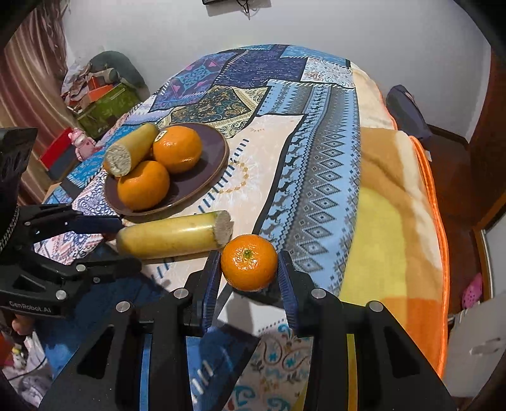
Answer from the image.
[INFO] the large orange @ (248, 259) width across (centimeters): 3
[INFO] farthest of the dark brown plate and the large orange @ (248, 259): dark brown plate
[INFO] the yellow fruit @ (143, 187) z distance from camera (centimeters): 18
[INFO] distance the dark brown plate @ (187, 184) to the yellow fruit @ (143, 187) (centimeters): 6
